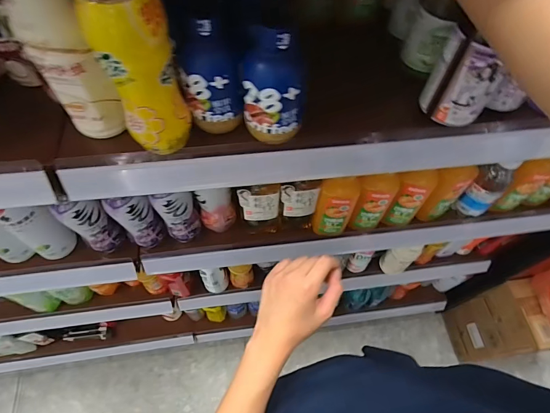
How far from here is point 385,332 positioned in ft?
4.689

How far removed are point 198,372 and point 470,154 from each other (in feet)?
3.912

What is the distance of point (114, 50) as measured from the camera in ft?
0.908

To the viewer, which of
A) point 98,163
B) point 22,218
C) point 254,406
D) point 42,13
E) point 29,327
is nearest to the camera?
point 42,13

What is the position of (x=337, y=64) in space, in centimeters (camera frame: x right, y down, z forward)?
(10.2, -23.3, 56.2)

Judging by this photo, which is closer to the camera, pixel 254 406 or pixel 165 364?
pixel 254 406

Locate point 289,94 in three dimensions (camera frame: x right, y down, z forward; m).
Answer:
(0.014, -0.109, 0.336)

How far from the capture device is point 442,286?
4.285 feet

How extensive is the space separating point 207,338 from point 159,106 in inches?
43.07

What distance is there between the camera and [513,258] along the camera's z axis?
103.6 centimetres

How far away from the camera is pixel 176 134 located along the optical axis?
1.208ft

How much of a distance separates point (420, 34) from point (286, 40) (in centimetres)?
22.0

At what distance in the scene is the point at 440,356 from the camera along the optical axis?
4.455 ft

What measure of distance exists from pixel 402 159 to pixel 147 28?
1051 millimetres

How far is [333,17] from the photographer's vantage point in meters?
0.510

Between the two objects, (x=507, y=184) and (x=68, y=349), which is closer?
(x=507, y=184)

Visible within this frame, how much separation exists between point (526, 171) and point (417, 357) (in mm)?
1017

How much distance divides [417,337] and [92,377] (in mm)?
1286

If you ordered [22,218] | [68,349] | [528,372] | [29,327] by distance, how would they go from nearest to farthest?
1. [22,218]
2. [29,327]
3. [68,349]
4. [528,372]

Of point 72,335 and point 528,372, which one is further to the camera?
point 528,372

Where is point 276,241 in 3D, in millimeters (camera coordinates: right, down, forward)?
(3, 75, 728)

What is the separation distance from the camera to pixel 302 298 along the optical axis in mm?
375

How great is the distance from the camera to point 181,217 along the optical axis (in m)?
0.586
